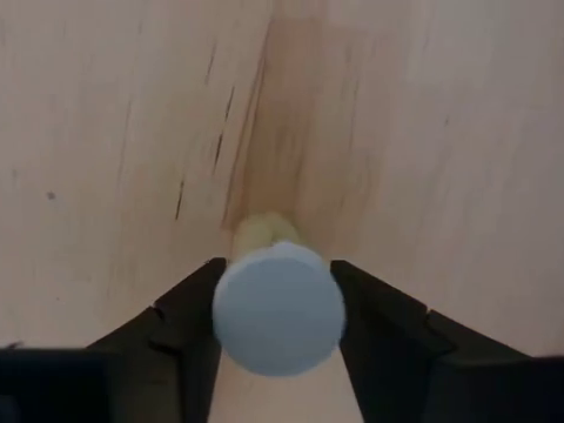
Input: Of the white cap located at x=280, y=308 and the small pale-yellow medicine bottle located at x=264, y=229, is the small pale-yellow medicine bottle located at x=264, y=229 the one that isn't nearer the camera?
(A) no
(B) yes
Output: (B)
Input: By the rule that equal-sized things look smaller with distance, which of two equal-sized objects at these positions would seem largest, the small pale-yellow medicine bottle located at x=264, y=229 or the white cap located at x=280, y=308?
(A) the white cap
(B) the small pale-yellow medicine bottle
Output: (A)
